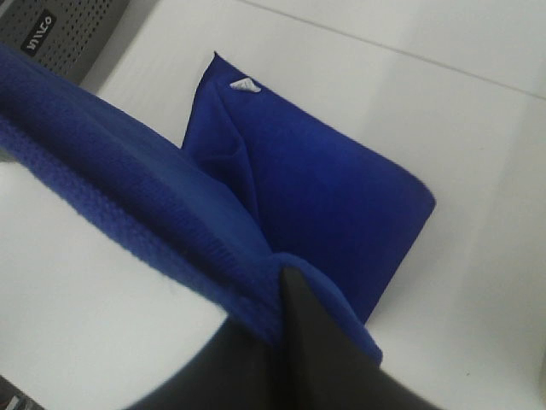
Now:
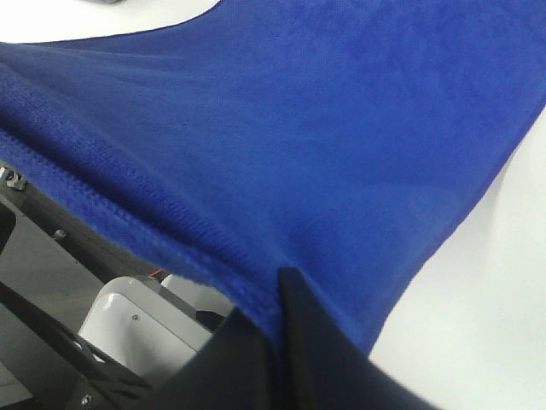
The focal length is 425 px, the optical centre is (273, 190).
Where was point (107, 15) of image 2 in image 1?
[14, 167]
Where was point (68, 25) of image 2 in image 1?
out of view
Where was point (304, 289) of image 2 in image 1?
on the gripper
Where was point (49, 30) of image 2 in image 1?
out of view
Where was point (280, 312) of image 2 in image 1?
on the gripper
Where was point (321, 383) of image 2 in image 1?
on the gripper
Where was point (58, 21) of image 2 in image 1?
out of view
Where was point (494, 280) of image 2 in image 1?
out of view
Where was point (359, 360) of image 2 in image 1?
on the gripper
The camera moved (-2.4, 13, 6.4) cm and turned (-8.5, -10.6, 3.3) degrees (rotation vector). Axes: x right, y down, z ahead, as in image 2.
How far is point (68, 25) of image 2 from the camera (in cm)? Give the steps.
In image 1: out of view, so can't triangulate
Estimated depth ≈ 61.5 cm
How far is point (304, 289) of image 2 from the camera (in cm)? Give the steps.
In image 1: it moves with the camera, so can't triangulate
Estimated depth ≈ 10.2 cm
